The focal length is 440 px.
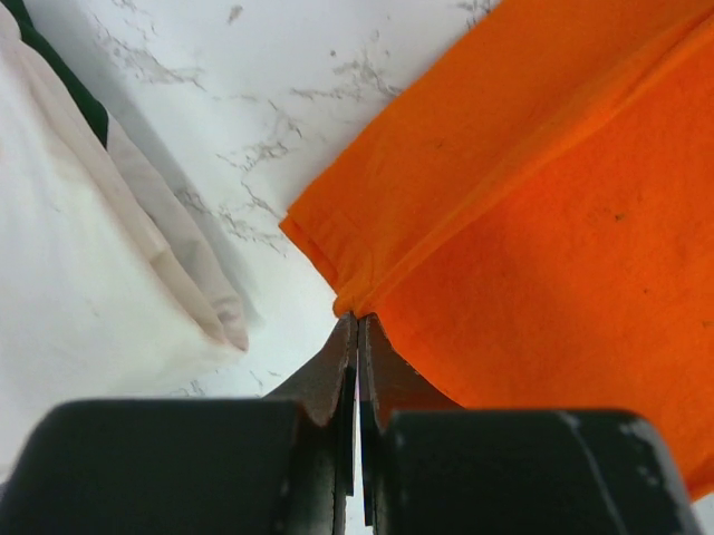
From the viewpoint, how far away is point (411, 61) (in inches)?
9.73

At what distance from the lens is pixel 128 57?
26.4 cm

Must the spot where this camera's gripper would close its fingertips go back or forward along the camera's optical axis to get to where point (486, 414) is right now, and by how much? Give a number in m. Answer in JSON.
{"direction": "back", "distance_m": 0.116}

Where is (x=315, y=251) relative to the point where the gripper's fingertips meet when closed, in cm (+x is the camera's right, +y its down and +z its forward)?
(-2.8, -2.9, 11.8)

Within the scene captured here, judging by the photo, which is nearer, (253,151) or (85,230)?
(85,230)

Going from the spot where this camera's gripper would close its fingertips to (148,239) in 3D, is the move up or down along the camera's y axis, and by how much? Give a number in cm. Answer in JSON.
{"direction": "up", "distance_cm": 3.4}

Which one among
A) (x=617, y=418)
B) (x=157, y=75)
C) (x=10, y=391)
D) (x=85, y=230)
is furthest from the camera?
(x=157, y=75)

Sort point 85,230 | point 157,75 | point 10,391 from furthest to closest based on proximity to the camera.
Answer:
point 157,75 > point 10,391 > point 85,230

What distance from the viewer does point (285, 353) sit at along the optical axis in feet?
0.949

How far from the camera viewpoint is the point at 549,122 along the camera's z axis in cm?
22.8

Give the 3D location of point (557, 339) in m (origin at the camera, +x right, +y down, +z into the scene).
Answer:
(0.117, 0.043, 0.263)

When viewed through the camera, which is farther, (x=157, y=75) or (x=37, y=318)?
(x=157, y=75)

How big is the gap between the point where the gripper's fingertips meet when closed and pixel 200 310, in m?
0.114

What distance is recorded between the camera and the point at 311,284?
0.913 ft

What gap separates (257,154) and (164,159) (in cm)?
6.1

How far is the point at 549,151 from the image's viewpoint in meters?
0.229

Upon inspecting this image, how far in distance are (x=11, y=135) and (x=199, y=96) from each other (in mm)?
100

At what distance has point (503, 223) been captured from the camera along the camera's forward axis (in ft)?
0.824

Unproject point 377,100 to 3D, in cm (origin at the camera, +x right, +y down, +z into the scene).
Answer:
(0.8, -9.8, 25.3)

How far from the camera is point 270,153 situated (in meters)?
0.265

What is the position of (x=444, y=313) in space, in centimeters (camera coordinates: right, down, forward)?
(4.9, 2.7, 26.4)

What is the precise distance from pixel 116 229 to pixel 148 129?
0.318 feet

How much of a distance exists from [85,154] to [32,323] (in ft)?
0.294

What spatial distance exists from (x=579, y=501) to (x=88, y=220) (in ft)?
0.744

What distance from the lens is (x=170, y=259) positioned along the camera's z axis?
22.6 cm

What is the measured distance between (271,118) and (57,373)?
0.181m
